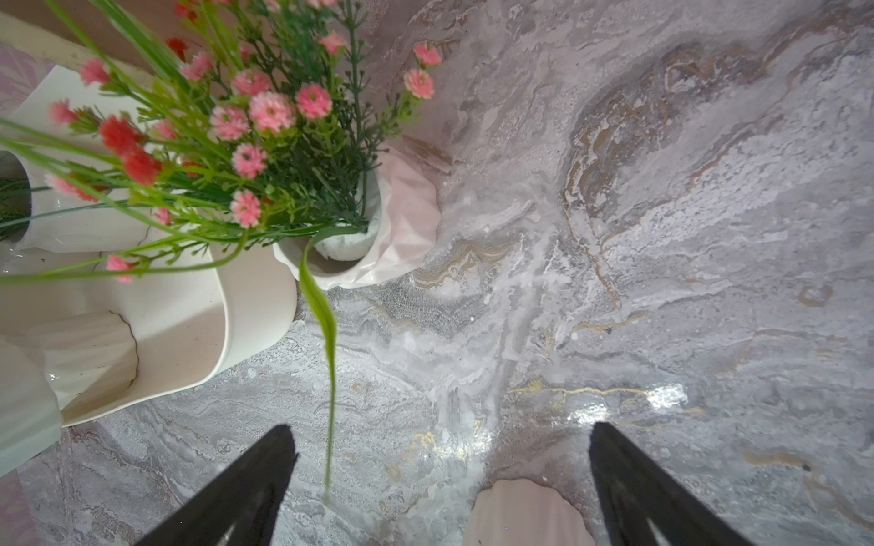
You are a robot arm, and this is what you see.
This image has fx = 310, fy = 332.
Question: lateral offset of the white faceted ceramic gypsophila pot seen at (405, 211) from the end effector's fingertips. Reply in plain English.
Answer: From here, 0.8 inches to the left.

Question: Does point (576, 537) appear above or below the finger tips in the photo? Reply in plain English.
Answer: Point (576, 537) appears below the finger tips in the photo.

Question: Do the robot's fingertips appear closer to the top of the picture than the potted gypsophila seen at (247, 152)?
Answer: No.

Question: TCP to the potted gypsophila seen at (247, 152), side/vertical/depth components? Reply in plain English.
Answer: Should be 2.3 inches to the left, 3.0 inches up and 1.3 inches forward.

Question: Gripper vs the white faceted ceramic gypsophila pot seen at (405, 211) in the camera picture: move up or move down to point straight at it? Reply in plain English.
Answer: I'd say up.

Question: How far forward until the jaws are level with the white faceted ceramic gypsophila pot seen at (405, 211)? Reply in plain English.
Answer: 4.2 inches.

